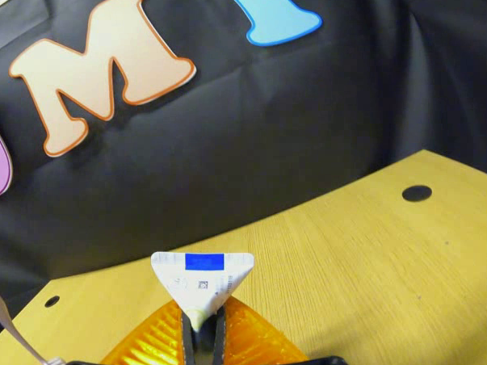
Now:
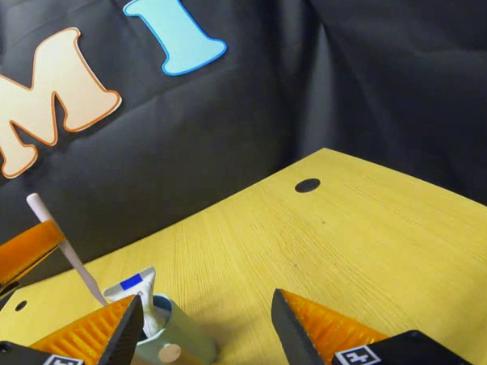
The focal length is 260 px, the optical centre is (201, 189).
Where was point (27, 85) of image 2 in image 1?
[80, 49]
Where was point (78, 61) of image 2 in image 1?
[143, 25]
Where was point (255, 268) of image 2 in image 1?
[365, 296]
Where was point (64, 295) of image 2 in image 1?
[106, 294]
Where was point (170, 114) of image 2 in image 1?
[256, 90]
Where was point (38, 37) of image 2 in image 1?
[94, 0]
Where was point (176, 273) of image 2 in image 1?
[255, 286]
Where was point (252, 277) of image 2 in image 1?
[360, 305]
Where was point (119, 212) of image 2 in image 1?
[182, 206]
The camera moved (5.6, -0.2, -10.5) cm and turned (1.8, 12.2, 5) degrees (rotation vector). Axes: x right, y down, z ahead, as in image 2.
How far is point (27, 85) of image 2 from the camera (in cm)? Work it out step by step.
Same point in image 1: (80, 49)
Lens distortion: too large to triangulate
Depth ≈ 45.9 cm
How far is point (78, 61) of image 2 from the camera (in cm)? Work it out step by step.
Same point in image 1: (143, 25)
Lens distortion: too large to triangulate
Depth ≈ 47.5 cm
